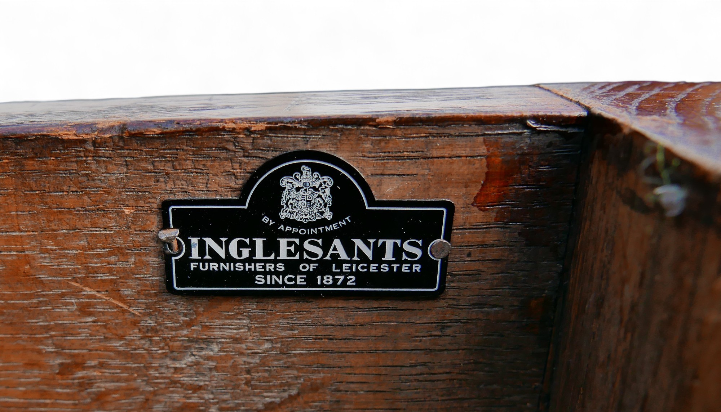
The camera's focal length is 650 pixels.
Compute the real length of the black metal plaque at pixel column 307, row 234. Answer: 4.3cm
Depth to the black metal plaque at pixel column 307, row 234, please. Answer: 10.1cm
